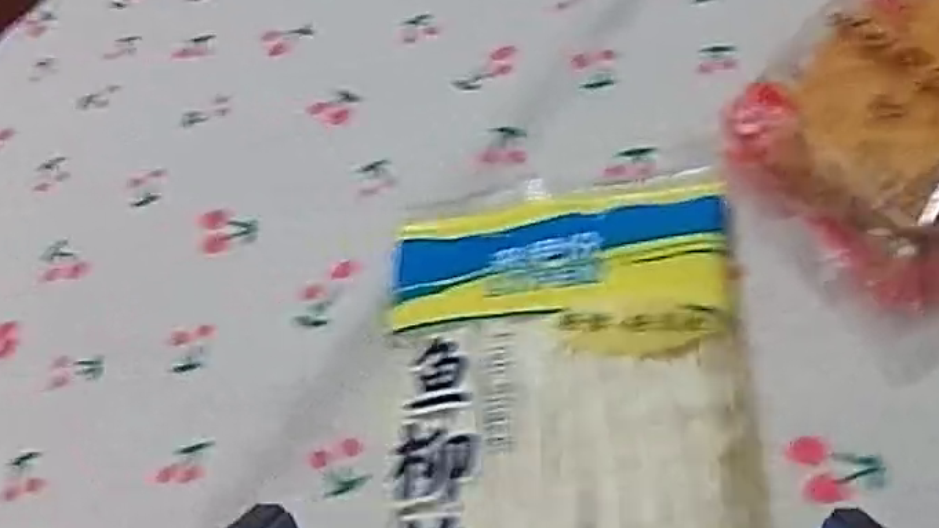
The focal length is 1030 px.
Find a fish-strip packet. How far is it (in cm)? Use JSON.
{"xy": [570, 443], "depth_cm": 18.3}
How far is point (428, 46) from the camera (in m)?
0.267
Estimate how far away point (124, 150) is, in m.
0.265
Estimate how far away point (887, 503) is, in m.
0.165
